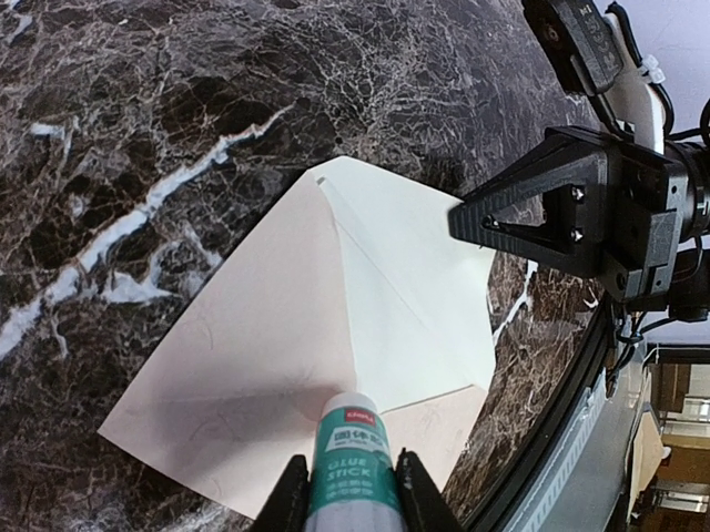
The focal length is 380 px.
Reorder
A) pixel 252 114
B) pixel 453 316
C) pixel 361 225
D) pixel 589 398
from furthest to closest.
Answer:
pixel 589 398 → pixel 453 316 → pixel 361 225 → pixel 252 114

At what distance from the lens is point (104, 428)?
8.8cm

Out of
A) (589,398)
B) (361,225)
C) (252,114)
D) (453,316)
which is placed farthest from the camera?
(589,398)

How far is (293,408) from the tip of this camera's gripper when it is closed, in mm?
40

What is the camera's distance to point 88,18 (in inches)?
3.39

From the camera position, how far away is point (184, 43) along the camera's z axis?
4.25 inches

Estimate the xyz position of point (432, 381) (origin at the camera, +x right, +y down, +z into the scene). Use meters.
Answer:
(0.040, 0.053, 0.170)

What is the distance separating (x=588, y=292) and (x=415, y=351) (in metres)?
0.272

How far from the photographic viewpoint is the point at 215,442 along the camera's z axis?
0.109 meters

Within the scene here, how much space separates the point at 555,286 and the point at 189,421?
274 millimetres

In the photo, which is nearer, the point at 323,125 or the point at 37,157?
the point at 37,157

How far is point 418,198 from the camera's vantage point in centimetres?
17.1

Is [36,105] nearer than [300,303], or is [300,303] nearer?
[36,105]

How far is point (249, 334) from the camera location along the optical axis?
118 mm

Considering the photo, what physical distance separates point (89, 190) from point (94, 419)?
0.066 m

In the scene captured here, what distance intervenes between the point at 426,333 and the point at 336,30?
0.472ft

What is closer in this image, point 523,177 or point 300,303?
point 300,303

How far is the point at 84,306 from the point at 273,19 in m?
0.126

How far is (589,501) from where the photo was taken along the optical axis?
368 millimetres

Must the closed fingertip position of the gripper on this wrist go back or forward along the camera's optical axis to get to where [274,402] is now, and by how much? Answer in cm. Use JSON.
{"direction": "forward", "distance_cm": 2.9}

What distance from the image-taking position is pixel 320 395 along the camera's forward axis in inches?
5.22

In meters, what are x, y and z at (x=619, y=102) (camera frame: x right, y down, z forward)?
(0.129, -0.078, 0.136)

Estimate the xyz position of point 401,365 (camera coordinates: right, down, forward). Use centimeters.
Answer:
(2.4, 4.2, 15.8)

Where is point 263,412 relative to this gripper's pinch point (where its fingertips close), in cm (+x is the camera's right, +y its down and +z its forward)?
(-3.0, -0.6, 2.7)

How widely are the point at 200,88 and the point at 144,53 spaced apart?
2.3 cm

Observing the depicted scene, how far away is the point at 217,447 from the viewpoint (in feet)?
0.358

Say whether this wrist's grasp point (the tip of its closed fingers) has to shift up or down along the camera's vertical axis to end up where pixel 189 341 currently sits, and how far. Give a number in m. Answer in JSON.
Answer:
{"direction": "up", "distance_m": 0.032}
